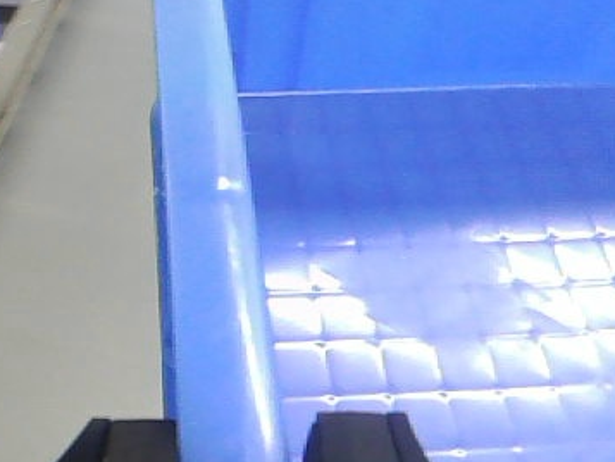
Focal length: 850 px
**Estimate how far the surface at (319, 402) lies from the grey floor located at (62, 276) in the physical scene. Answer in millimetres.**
I'd say 1057 millimetres.

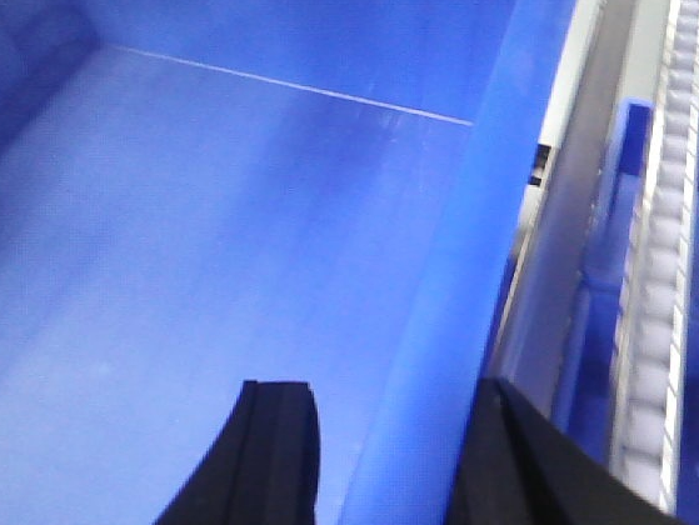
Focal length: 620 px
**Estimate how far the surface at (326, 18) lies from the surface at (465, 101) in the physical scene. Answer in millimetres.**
I'd say 91 millimetres.

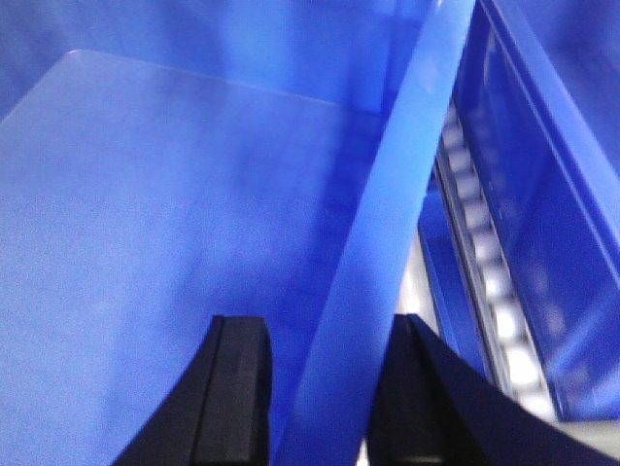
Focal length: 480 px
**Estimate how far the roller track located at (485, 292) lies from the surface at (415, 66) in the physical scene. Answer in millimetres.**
I'd say 279 millimetres.

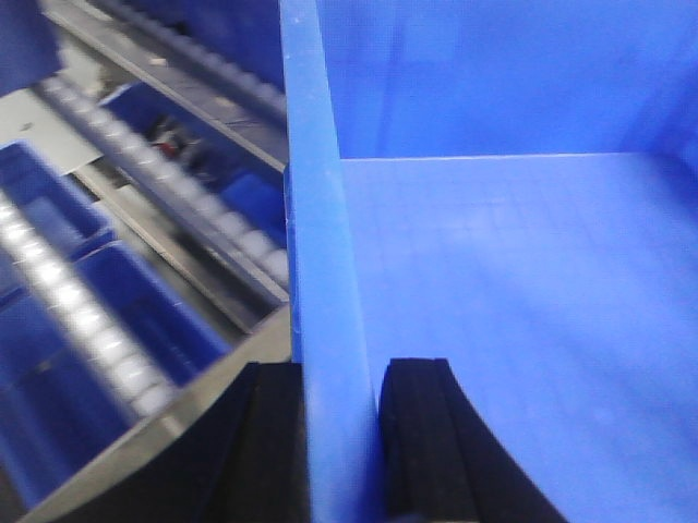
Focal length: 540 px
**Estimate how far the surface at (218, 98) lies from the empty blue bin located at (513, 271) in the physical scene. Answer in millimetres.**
I'd say 452 millimetres.

